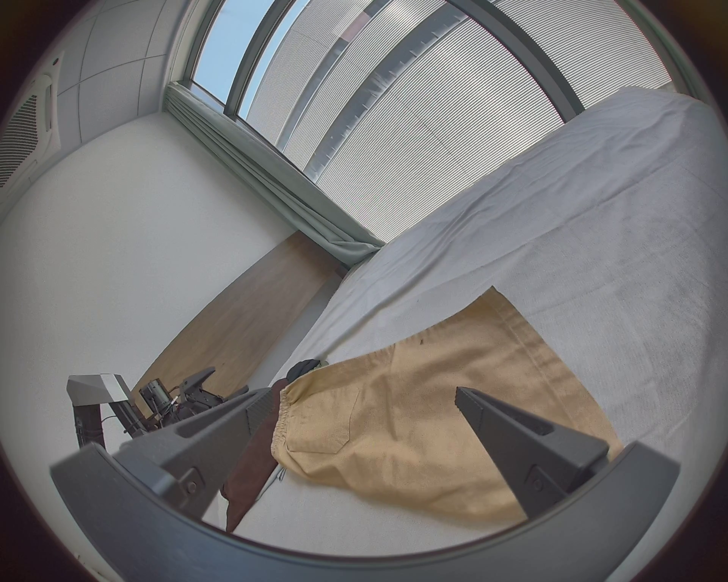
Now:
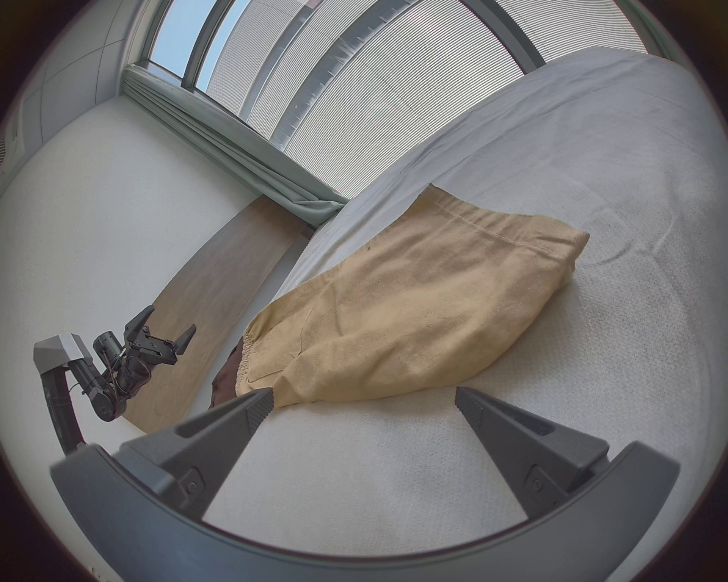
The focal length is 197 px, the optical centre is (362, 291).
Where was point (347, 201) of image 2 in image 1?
[383, 245]
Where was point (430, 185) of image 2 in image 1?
[491, 287]
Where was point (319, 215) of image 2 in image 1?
[354, 256]
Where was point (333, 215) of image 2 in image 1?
[367, 257]
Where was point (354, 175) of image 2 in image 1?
[388, 216]
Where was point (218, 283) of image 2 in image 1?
[250, 317]
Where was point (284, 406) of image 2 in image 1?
[328, 484]
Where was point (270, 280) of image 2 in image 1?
[301, 318]
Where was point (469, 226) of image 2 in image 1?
[534, 367]
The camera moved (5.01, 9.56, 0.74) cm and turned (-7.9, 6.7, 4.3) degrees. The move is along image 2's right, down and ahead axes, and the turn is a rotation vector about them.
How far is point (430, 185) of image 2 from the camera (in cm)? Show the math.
Match in image 1: (491, 287)
Lens distortion: too large to triangulate
Estimated depth ≈ 24.4 cm
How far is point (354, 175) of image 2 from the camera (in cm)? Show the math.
Match in image 1: (388, 216)
Lens distortion: too large to triangulate
Estimated depth ≈ 108.3 cm
